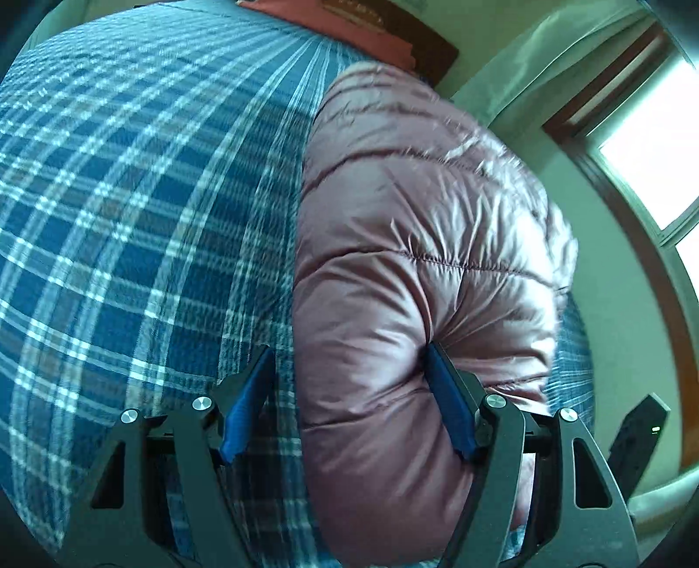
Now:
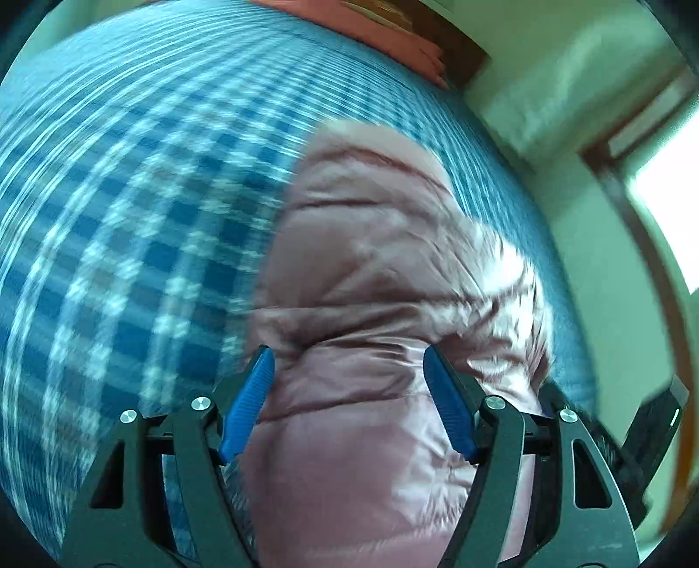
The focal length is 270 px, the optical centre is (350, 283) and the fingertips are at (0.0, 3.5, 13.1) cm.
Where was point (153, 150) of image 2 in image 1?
[160, 110]
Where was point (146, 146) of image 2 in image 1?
[154, 107]
